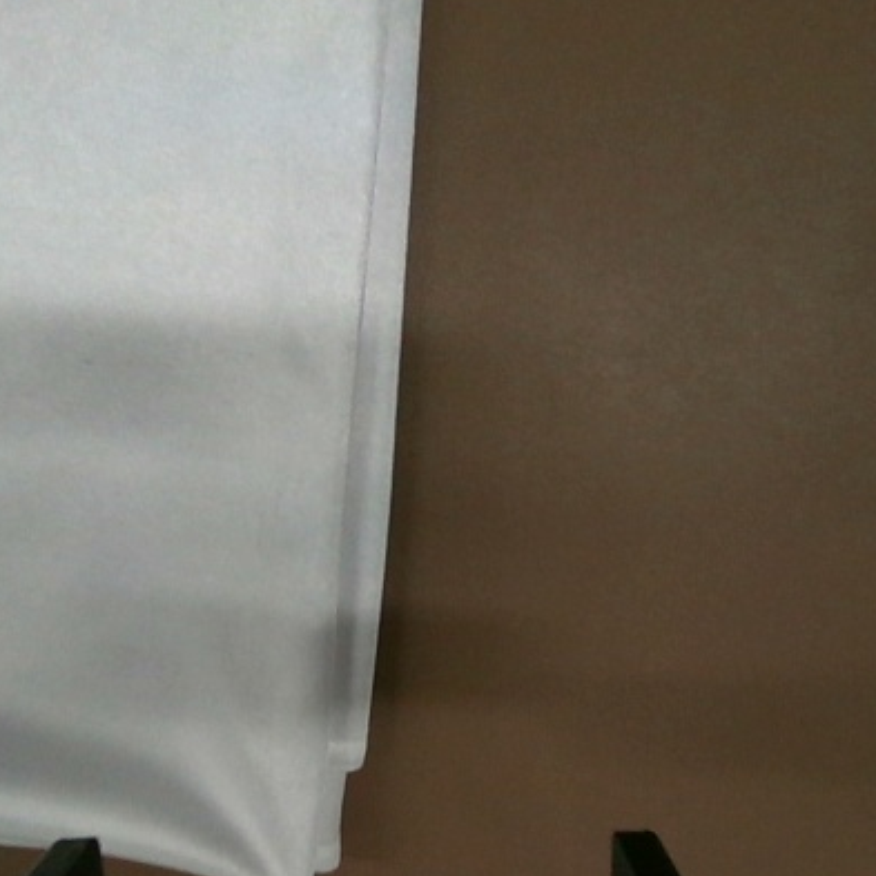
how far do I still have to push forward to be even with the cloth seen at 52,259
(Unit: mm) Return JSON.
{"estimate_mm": 99}
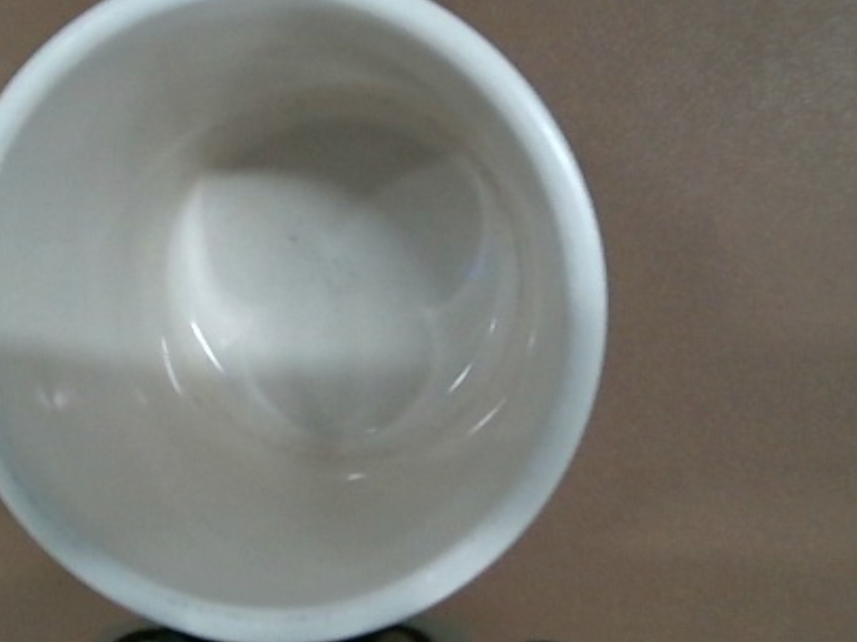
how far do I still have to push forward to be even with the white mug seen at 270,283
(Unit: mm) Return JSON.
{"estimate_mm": 27}
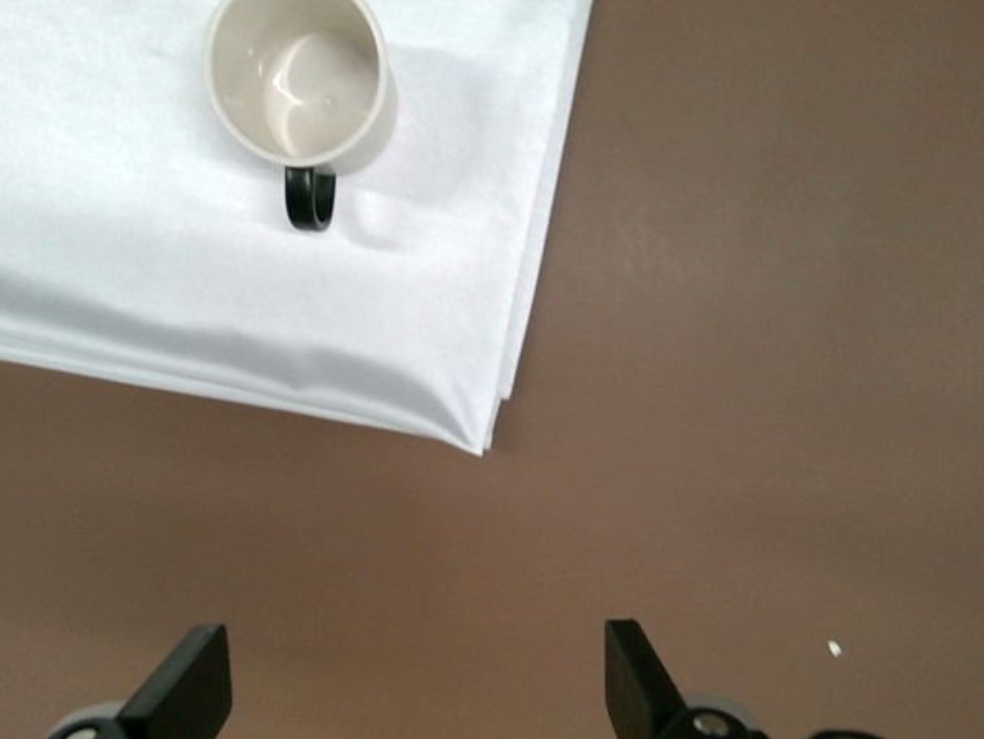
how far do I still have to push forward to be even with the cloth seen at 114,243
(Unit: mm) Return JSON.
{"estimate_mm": 277}
